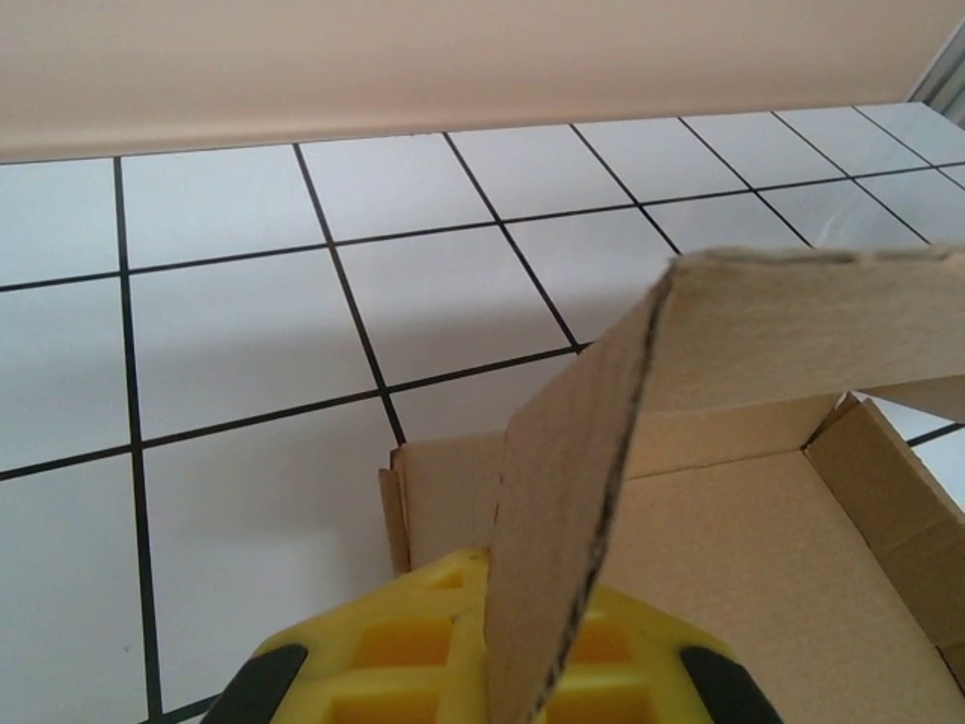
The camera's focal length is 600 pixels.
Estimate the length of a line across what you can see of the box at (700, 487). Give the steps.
True size ≈ 21.2 cm
Opposite edges: (382, 487), (940, 487)
Size in pixels = 940 − 382 = 558 px
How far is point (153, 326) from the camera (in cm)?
26.8
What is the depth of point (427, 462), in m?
0.208
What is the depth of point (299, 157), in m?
0.363
